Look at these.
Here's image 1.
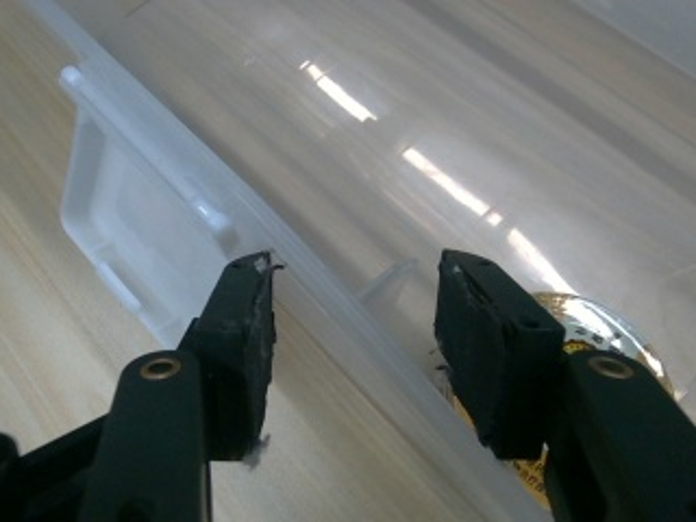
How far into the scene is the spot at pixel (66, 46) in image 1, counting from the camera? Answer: approximately 23.7 centimeters
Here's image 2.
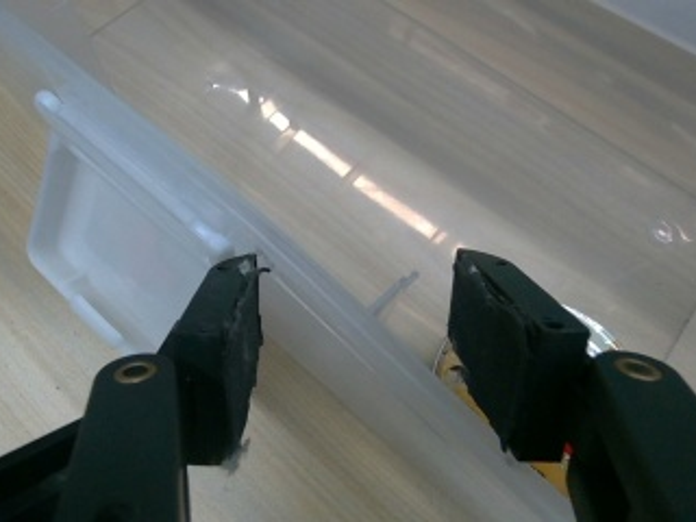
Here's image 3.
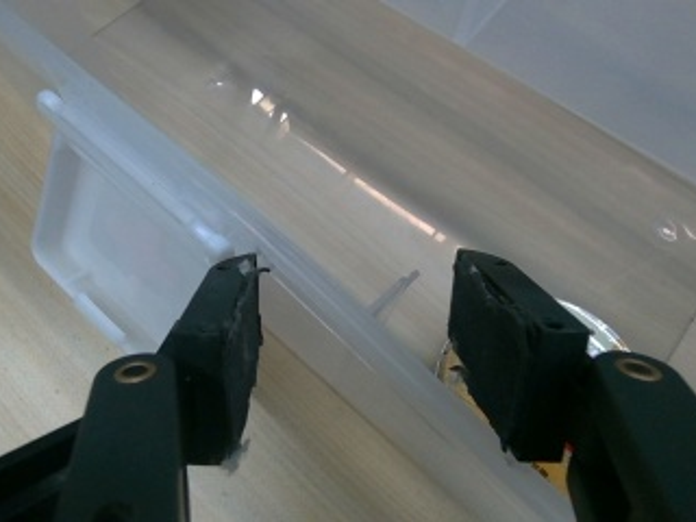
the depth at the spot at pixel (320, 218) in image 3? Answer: approximately 20.8 centimeters
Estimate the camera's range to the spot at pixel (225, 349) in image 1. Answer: approximately 7.1 centimeters
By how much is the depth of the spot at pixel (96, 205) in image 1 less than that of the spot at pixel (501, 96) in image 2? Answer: 3.8 centimeters
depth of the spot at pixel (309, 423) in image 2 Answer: approximately 17.7 centimeters
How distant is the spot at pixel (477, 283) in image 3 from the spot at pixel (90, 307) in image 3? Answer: approximately 15.8 centimeters
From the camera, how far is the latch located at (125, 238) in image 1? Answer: approximately 20.0 centimeters
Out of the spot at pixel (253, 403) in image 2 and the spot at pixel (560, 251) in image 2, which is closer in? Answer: the spot at pixel (253, 403) in image 2
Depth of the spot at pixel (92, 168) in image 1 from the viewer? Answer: approximately 20.7 centimeters
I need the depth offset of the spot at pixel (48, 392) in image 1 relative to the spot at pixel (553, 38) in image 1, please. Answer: approximately -5.6 centimeters
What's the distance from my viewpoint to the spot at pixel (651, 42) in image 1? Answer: approximately 23.5 centimeters
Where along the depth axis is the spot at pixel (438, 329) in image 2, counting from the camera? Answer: approximately 19.4 centimeters
